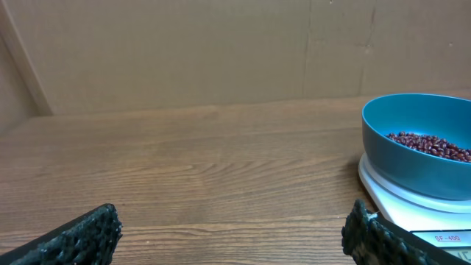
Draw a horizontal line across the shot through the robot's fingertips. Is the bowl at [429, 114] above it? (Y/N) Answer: Y.
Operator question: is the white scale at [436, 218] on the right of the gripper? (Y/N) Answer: Y
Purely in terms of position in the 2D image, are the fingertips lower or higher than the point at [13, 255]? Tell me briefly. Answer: The fingertips are higher in the 2D image.
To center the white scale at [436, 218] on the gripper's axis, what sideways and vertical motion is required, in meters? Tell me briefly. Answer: You'd move 0.219 m to the right and 0.126 m down.
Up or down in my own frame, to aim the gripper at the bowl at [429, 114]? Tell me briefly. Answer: You'd move down.
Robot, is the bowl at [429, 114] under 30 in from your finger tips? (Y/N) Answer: Y
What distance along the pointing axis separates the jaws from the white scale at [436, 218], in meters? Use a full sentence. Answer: Moving straight along its axis, the tool tip reaches the level of the white scale at [436, 218] after 0.122 m.
